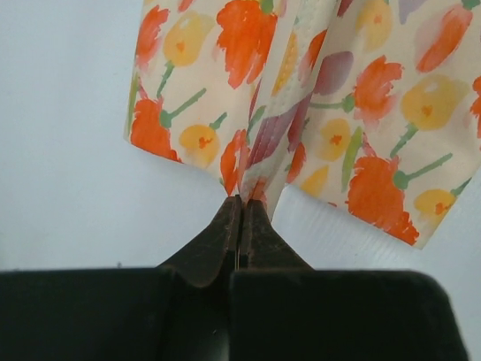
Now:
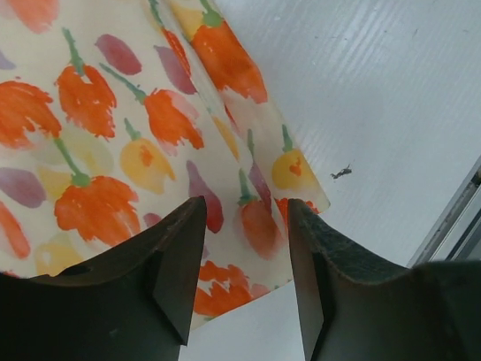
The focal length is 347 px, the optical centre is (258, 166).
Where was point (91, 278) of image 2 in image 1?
on the gripper
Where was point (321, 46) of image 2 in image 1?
out of view
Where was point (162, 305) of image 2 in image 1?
on the gripper
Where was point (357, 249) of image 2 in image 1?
on the gripper
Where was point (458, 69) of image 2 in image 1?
out of view
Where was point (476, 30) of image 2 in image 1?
out of view
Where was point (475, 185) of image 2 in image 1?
out of view
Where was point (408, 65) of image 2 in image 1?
out of view
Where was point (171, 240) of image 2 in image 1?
on the gripper
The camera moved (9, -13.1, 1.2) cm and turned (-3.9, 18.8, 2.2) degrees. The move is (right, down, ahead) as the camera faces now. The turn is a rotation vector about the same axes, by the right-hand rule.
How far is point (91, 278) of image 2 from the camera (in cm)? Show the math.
Match in image 1: it moves with the camera, so can't triangulate
Estimated depth ≈ 6.7 cm
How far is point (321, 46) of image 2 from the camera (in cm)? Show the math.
Match in image 1: out of view, so can't triangulate
Estimated depth ≈ 17.9 cm
